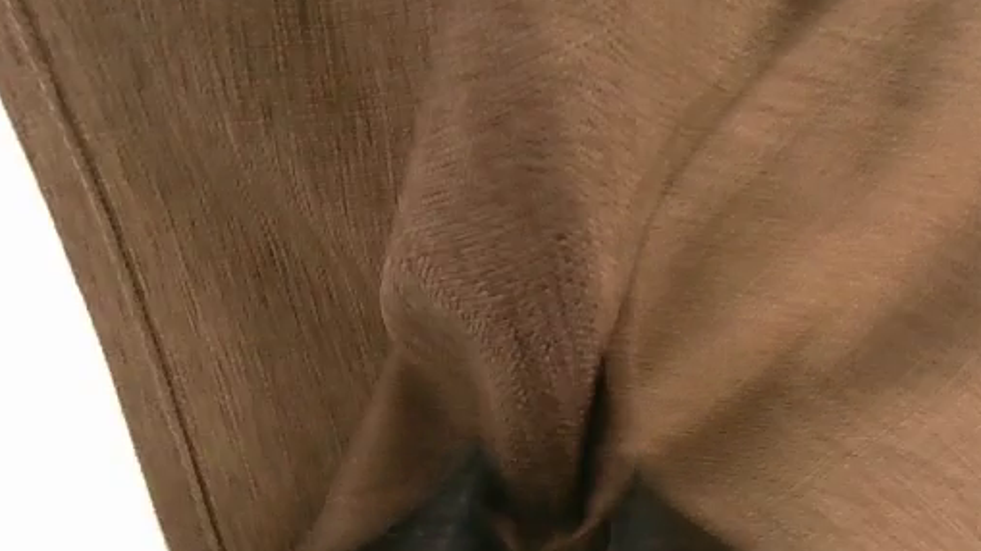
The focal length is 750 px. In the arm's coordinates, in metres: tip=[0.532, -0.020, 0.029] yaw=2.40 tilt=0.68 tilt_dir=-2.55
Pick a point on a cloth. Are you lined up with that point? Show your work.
Cloth: at (696, 191)
Spot straight below the gripper: (540, 454)
Error right in the image ≈ 0.035 m
Error up in the image ≈ 0.051 m
Image right, in the arm's axes = (cos(yaw), sin(yaw)) = (cos(2.40), sin(2.40)) = (-0.737, 0.675)
Image up, in the arm's axes = (-sin(yaw), cos(yaw)) = (-0.675, -0.737)
Move = error right · image right + error up · image up = 0.035 · (-0.737, 0.675) + 0.051 · (-0.675, -0.737) = (-0.060, -0.014) m
Goal = tip + move = (0.532, -0.020) + (-0.060, -0.014) = (0.472, -0.034) m
Distance to move = √((-0.060)² + (-0.014)²) = 0.062 m
Lined up (within 0.02 m)? 0.062 ≥ 0.02, so no
